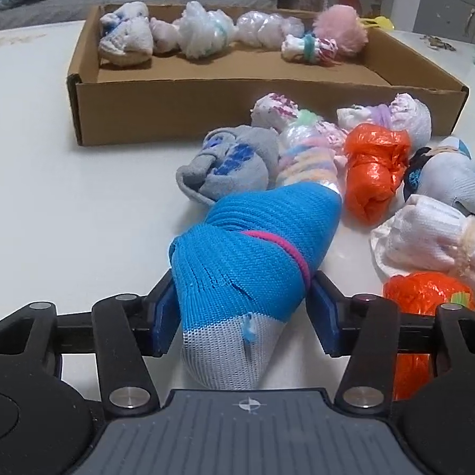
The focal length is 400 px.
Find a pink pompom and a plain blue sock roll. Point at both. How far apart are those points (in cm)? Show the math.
Pink pompom: pixel (339, 23), depth ≈ 43.1 cm
Plain blue sock roll: pixel (239, 285), depth ≈ 12.3 cm
Gap across the image ≈ 25.2 cm
Depth gap = 43.1 − 12.3 = 30.8 cm
Total distance = √(gap across the image² + depth gap²) = √(25.2² + 30.8²) = 39.8 cm
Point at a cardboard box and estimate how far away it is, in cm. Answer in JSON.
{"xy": [171, 97], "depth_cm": 25.7}
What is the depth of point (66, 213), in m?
0.21
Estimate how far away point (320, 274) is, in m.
0.14
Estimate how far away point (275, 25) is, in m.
0.43
